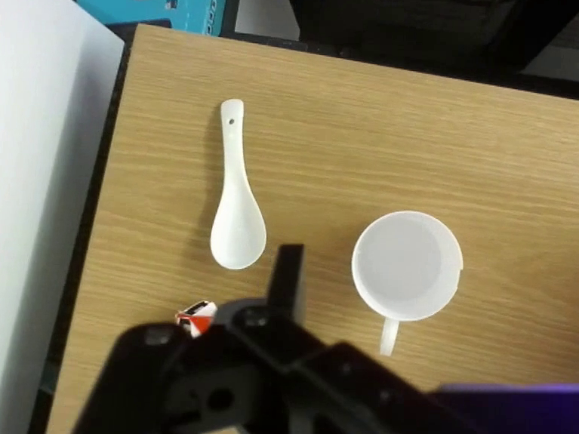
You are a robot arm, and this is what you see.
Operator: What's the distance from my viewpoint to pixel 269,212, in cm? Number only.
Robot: 45.1
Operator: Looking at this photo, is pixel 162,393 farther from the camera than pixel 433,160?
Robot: no
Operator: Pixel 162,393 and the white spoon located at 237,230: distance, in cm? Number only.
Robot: 34.9
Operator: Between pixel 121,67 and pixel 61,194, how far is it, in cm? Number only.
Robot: 15.4
